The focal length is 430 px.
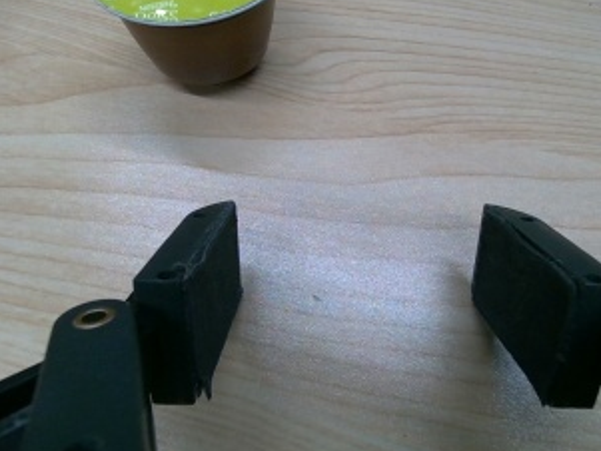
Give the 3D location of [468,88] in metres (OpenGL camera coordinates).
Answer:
(0.054, 0.044, -0.137)

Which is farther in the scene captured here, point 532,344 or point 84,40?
point 84,40

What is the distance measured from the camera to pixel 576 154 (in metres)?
0.123

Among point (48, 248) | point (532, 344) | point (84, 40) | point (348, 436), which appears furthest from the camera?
point (84, 40)

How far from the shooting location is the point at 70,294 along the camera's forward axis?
0.356ft

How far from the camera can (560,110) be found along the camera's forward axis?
0.132 metres

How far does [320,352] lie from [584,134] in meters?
0.103

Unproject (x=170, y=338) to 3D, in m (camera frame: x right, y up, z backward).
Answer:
(-0.019, -0.017, -0.065)

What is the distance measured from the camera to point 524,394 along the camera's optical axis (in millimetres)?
93

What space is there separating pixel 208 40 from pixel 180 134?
0.031 metres

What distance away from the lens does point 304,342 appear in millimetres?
101

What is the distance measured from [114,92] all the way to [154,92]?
13mm

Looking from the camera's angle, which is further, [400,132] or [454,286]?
[400,132]

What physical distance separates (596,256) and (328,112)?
84mm

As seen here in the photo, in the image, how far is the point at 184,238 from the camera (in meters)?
0.075

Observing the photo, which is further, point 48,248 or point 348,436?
point 48,248

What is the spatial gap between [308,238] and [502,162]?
61mm

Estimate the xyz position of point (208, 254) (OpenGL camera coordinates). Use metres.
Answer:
(-0.015, -0.005, -0.072)

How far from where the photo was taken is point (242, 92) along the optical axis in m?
0.139

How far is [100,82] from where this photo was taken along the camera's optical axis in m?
0.143

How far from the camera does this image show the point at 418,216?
0.115 m

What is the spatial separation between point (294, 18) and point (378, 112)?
5.2cm

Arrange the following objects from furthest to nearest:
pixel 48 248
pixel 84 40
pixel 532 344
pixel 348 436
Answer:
pixel 84 40
pixel 48 248
pixel 348 436
pixel 532 344
